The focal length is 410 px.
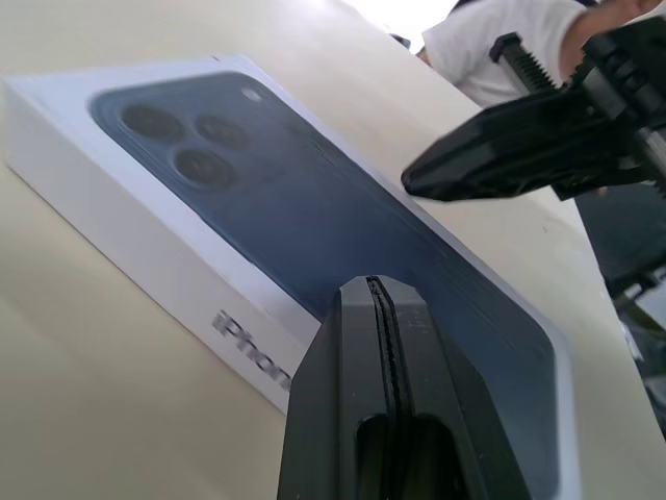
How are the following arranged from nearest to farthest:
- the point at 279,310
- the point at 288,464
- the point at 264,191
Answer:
the point at 288,464 < the point at 279,310 < the point at 264,191

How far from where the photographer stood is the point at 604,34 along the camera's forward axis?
5.34 inches

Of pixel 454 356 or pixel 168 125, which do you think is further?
pixel 168 125

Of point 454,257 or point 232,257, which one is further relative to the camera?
point 454,257

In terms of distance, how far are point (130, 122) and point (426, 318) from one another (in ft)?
0.312

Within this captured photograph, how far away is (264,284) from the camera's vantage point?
10.0 centimetres

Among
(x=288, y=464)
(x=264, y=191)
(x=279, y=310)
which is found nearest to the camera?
(x=288, y=464)

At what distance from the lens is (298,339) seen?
96mm

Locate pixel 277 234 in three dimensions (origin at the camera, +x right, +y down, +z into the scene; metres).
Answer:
(-0.015, -0.005, 0.114)

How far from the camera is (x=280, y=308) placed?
0.096m

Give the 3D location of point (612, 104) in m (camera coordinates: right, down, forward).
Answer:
(0.097, -0.051, 0.139)

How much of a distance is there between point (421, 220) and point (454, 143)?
0.035 meters

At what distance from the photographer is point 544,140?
14.3 cm

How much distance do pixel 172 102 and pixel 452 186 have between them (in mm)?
97

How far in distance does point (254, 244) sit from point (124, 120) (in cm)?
5.2

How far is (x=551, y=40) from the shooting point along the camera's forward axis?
801 millimetres

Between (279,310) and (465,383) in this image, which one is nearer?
(465,383)

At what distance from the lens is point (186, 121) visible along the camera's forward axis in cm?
12.7

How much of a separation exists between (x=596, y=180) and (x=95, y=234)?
0.573ft

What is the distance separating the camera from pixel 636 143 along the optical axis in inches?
5.31

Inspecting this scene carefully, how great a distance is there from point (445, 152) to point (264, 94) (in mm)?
79

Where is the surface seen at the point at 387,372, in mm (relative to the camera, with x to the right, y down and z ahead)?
(9, 18, 64)

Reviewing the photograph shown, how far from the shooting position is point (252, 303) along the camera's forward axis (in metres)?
0.100
